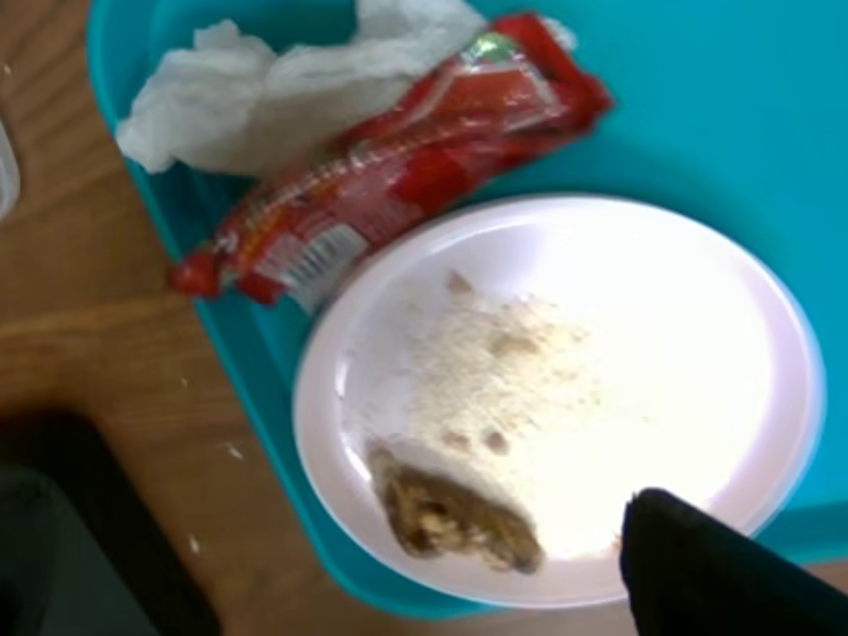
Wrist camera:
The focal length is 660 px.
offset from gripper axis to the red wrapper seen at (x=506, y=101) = 4.7 centimetres right / 3.6 centimetres up
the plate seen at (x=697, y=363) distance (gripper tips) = 19.3 centimetres
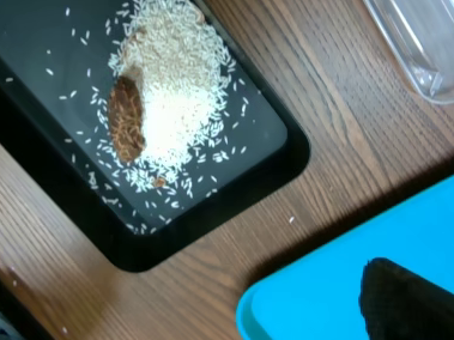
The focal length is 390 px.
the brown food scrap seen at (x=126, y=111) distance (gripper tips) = 20.7 centimetres
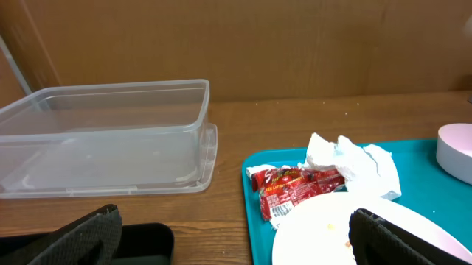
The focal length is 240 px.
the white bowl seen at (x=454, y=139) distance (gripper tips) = 40.5 centimetres
